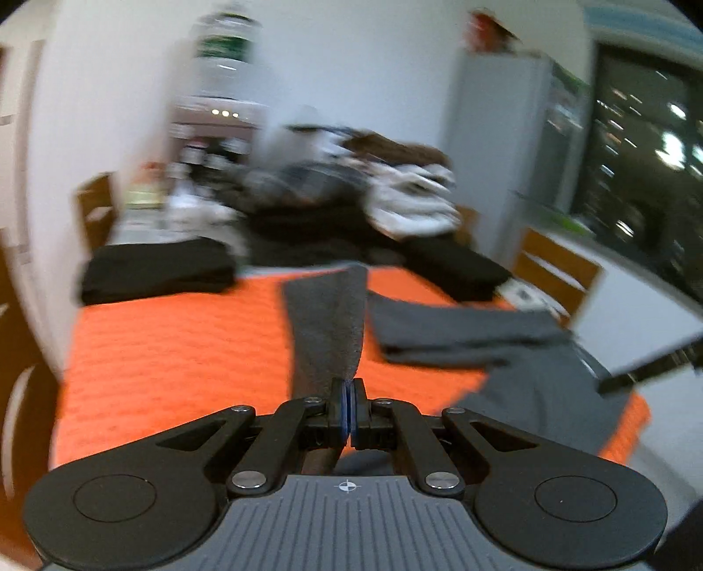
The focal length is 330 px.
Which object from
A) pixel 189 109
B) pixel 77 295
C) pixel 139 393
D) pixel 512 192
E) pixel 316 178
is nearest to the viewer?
pixel 139 393

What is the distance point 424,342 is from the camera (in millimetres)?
414

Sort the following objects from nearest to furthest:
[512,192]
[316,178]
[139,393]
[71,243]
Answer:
[139,393], [316,178], [71,243], [512,192]

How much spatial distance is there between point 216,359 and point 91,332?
177 mm

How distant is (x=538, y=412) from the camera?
0.329m

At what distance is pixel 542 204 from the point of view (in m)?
1.402

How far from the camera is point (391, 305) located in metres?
0.496

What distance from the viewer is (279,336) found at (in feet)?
1.342

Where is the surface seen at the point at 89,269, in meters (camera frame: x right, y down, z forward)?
(-0.396, -0.057, 0.390)

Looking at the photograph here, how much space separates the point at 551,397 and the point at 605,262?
1590 mm

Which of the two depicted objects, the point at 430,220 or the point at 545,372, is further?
the point at 430,220

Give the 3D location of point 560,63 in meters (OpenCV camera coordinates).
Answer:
(1.048, -1.197, 1.020)

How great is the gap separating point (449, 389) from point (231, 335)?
0.897 ft

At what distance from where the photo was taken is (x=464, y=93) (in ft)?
4.437

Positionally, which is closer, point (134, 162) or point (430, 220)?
point (430, 220)

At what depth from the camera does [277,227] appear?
0.548m

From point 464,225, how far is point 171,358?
1.196 metres

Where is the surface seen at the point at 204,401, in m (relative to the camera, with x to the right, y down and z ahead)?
(-0.136, 0.090, 0.283)

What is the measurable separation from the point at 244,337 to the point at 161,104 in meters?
0.951

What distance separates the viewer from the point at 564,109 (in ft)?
3.819

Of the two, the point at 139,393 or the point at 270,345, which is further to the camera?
the point at 270,345

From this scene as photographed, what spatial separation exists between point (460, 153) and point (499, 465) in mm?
1705

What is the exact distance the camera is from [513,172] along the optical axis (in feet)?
4.132
